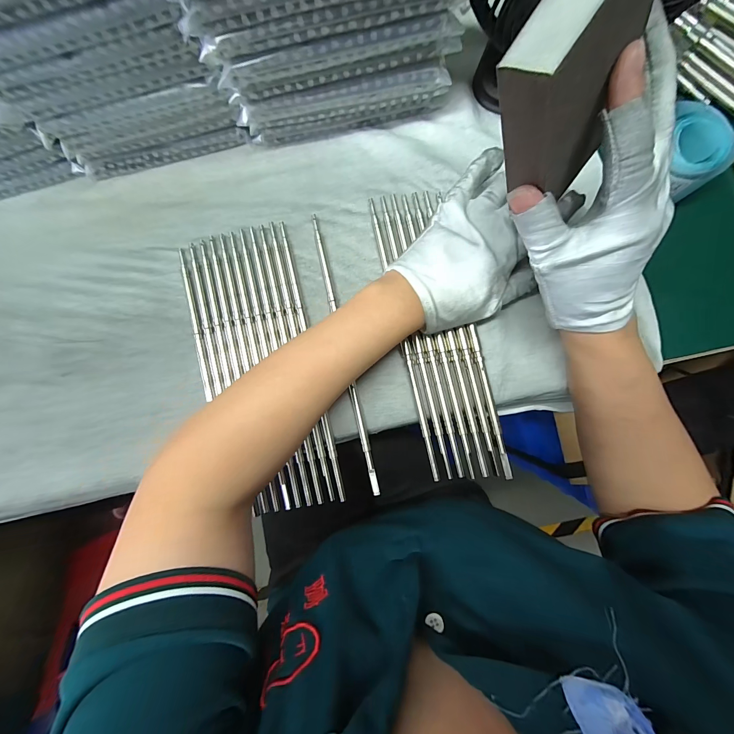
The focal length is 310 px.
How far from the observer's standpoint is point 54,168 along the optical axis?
1.020ft

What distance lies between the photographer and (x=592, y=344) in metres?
0.223

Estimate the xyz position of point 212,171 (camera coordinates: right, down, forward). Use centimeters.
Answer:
(-15.9, -20.2, 32.0)

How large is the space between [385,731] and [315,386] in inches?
6.27

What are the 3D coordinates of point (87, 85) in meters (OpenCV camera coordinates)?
(-0.213, -0.215, 0.237)

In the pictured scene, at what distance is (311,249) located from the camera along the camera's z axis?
0.299 metres

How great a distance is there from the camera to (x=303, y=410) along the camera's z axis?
19.9cm

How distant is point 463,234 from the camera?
0.242m

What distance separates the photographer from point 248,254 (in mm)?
298

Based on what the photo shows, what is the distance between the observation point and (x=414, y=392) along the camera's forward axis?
0.900ft

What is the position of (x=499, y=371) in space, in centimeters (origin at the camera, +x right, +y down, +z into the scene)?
(11.7, 0.4, 27.4)

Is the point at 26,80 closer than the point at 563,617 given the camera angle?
No

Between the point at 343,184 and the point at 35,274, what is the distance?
1.055 feet

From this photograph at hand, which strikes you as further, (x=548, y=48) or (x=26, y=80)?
(x=26, y=80)

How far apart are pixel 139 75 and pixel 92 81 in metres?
0.034

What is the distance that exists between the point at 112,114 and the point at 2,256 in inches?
7.56

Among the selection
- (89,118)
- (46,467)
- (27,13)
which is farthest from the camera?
(46,467)

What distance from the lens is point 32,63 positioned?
215mm

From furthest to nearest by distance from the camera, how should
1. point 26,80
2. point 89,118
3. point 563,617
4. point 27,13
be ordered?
point 89,118 → point 26,80 → point 27,13 → point 563,617

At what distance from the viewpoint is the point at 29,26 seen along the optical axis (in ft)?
0.654

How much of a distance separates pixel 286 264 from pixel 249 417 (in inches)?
6.56

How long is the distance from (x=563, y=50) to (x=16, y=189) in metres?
0.485

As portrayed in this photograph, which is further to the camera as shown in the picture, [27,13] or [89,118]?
[89,118]
